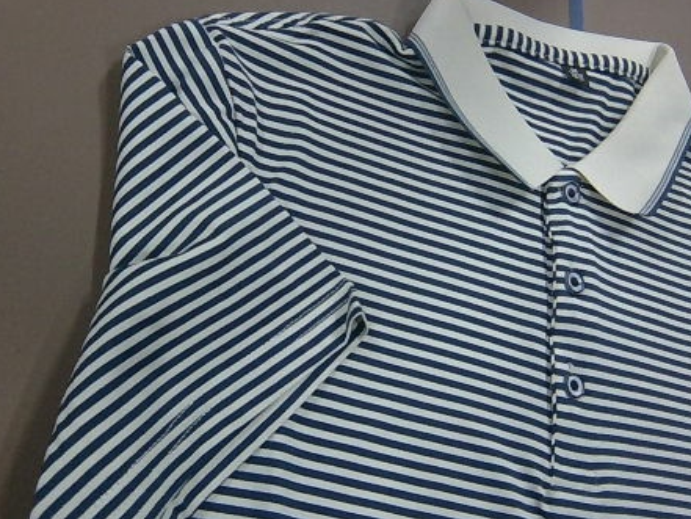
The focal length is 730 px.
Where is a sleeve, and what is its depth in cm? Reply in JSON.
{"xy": [223, 317], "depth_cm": 29.0}
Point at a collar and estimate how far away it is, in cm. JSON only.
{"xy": [633, 163], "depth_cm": 39.9}
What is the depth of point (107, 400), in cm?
26.3
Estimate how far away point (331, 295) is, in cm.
31.0
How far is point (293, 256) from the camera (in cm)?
30.8
